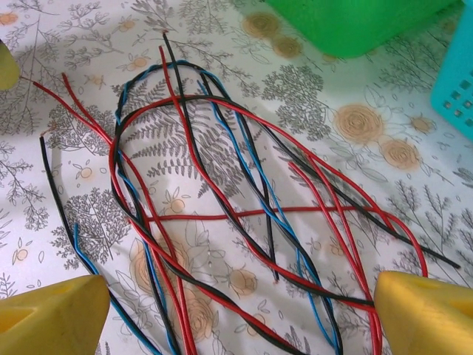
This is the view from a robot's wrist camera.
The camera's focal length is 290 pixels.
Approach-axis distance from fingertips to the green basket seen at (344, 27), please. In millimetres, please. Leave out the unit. 190
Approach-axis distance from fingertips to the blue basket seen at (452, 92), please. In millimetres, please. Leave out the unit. 152
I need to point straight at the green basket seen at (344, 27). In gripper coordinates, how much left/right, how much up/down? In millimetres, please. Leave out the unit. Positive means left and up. (-85, 83)
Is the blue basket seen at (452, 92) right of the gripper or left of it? right
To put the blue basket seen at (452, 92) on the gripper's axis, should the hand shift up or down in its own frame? up
